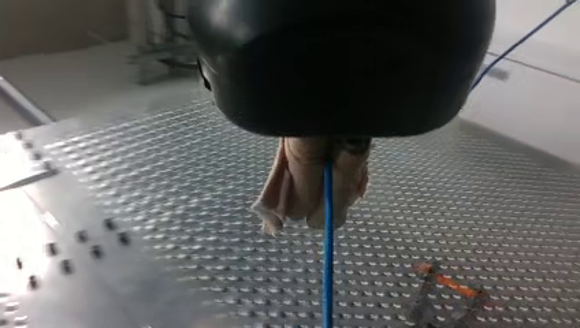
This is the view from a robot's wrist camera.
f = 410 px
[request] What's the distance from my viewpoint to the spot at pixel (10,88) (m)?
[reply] around 0.753 metres
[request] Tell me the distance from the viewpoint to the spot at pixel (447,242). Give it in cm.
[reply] around 51.9 centimetres
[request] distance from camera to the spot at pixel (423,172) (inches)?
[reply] around 25.7 inches
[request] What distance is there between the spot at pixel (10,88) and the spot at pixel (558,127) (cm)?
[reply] around 127.6 centimetres
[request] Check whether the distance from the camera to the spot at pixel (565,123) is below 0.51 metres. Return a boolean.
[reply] false
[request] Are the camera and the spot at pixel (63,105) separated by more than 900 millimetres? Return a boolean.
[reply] true
